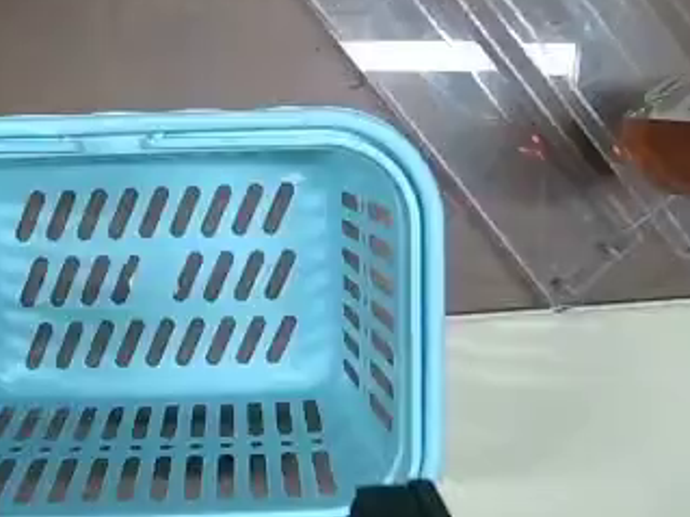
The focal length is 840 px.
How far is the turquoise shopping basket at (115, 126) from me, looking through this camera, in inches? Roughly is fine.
15 inches
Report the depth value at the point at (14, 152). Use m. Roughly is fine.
0.39 metres
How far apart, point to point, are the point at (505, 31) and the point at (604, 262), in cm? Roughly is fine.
18 centimetres
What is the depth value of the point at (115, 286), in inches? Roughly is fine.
23 inches
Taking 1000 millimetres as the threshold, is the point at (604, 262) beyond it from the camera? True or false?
false
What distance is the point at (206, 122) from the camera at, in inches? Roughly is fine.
16 inches
